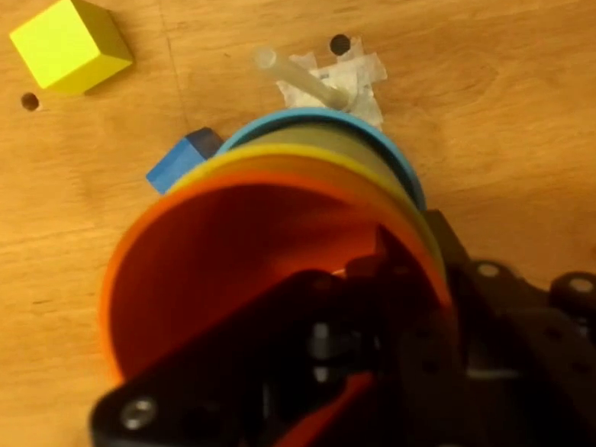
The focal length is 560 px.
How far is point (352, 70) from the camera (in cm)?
25.4
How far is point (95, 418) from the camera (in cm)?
8.3
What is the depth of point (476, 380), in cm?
9.7
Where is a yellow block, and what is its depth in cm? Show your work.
Pixel: (69, 47)
Opposite edges: (30, 71), (114, 21)
Size in the image = √((114 - 30)² + (71 - 21)²) = 98 px
Actual size ≈ 4.4 cm
Depth = focal length · actual size / size in the image = 560 · 4.4 / 98 = 25.1 cm
